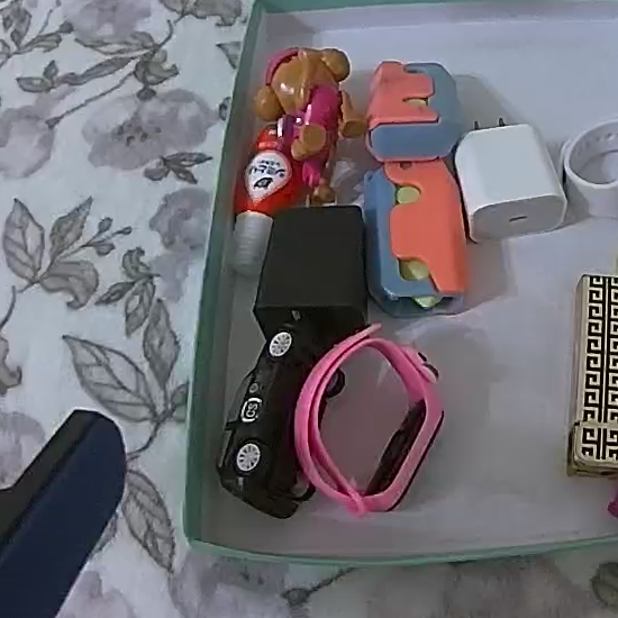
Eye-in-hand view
Query: If the white charger located at (x=508, y=184) stays put and the pink watch located at (x=376, y=424) is nudged sideways toward it, is the pink watch located at (x=376, y=424) nudged left or right?
a) left
b) right
Result: b
Query: Using pixel coordinates with the origin at the top-left corner, does the white charger located at (x=508, y=184) have a smaller x value than the black toy car located at (x=264, y=424)?
a) yes
b) no
Result: b
